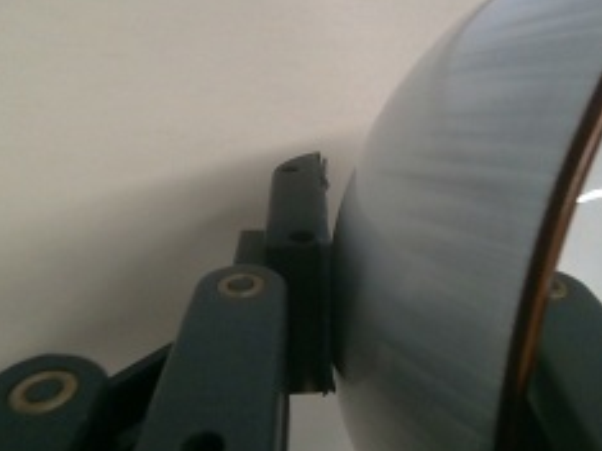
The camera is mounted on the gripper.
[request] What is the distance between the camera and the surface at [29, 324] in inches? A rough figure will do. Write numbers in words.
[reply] Five inches
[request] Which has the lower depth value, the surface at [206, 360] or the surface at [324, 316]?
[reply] The surface at [206, 360]
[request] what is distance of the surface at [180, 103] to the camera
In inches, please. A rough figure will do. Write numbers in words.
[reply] Five inches
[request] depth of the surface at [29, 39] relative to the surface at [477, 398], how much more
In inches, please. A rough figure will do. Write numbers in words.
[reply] Two inches
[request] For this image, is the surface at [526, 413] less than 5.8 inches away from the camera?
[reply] Yes
